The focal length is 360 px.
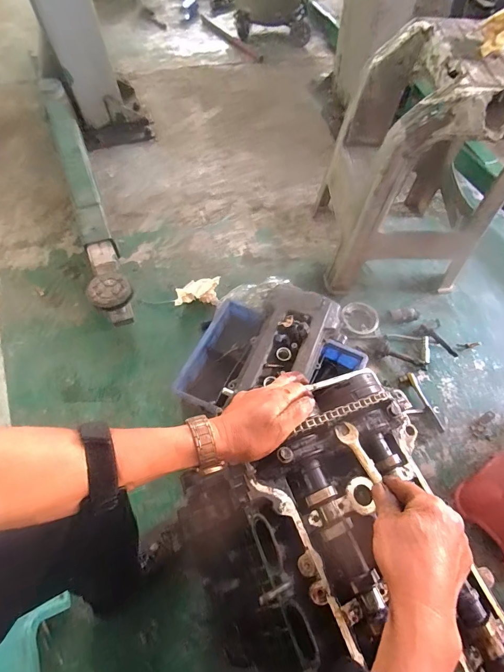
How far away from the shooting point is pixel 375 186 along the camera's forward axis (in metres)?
0.887

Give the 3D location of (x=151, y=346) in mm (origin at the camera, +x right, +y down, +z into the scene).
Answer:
(-280, 34, 1045)

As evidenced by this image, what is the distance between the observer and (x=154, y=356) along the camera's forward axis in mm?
1029

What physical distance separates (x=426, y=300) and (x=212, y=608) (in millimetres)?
1051

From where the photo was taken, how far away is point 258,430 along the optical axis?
1.138 feet

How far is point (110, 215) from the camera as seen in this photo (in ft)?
4.715

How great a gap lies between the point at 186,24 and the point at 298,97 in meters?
0.918

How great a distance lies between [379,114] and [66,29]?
3.908 feet

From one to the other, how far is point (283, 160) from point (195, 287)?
2.497ft

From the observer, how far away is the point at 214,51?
2.021 meters

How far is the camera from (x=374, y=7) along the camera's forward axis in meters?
1.435

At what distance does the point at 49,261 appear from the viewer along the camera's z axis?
4.184 feet

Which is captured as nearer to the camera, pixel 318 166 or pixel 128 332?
pixel 128 332

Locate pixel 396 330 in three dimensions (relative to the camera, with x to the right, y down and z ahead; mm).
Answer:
(458, -14, 1087)

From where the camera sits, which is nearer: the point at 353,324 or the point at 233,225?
the point at 353,324

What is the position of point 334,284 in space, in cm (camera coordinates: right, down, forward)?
(27.8, -16.8, 118.1)

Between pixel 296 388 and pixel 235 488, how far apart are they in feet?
0.481

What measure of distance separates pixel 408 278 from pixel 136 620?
120.0 centimetres

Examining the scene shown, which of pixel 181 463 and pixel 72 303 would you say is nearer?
pixel 181 463

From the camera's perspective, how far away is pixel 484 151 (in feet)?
4.531

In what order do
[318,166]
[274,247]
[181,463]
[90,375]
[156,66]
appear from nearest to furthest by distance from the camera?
[181,463]
[90,375]
[274,247]
[318,166]
[156,66]

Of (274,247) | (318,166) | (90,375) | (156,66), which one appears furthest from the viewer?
(156,66)

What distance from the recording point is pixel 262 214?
1.393 metres
